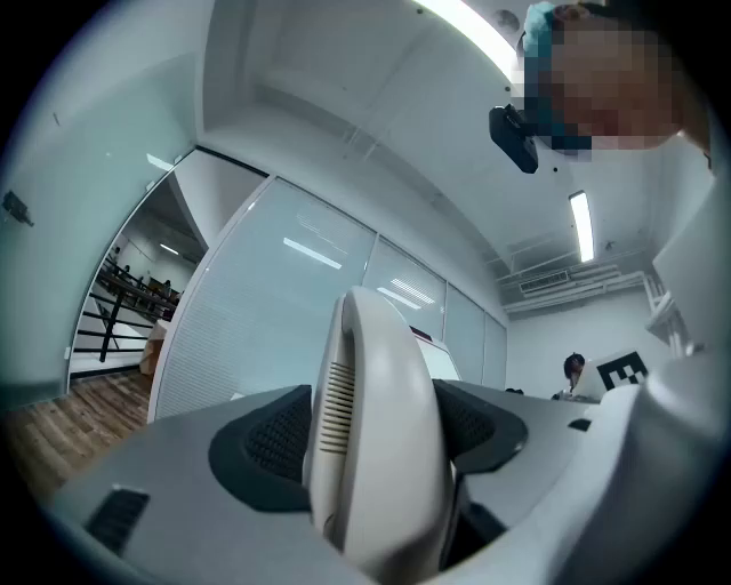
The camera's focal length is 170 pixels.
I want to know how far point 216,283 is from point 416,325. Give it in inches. 62.3in.
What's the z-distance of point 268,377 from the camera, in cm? 88.9cm.
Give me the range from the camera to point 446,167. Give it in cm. 159.9cm.
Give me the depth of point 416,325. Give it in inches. 61.6in.
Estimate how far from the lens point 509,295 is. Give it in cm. 291.8cm.
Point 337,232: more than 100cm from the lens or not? Yes.
